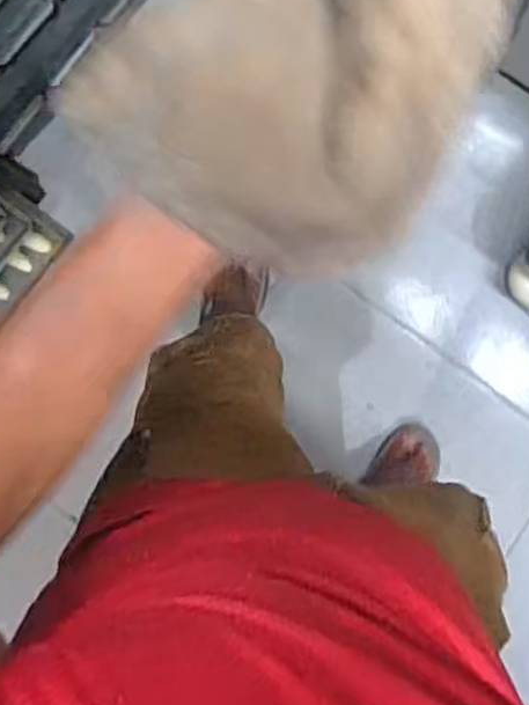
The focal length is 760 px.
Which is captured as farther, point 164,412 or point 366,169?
point 164,412

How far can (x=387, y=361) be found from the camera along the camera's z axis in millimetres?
1327

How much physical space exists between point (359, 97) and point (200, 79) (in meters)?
0.071

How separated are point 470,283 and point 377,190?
100.9cm

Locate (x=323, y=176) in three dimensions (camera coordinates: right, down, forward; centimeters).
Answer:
(2.6, -7.9, 33.2)

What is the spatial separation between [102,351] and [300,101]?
15.7 cm

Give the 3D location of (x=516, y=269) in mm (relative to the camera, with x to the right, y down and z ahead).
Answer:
(412, -134, 1192)

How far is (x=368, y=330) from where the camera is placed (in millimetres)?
1321

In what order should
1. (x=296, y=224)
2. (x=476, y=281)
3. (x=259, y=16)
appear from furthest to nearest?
1. (x=476, y=281)
2. (x=296, y=224)
3. (x=259, y=16)

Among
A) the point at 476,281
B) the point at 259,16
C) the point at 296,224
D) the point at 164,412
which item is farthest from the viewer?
the point at 476,281

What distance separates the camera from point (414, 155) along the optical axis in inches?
13.16

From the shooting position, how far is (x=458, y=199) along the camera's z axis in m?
1.277

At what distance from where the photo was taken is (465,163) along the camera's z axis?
4.128ft

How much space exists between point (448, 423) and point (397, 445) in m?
0.096

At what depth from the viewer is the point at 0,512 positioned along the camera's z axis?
39.2 cm

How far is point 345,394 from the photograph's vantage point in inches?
52.83

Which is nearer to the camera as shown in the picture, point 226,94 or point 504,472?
point 226,94

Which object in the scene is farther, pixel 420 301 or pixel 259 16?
pixel 420 301

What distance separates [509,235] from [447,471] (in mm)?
414

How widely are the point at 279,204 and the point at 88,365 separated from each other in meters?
0.123

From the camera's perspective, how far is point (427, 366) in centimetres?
131.7

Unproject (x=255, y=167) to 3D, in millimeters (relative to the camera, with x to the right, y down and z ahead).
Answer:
(-4, -84, 336)

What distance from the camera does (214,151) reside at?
1.110 feet
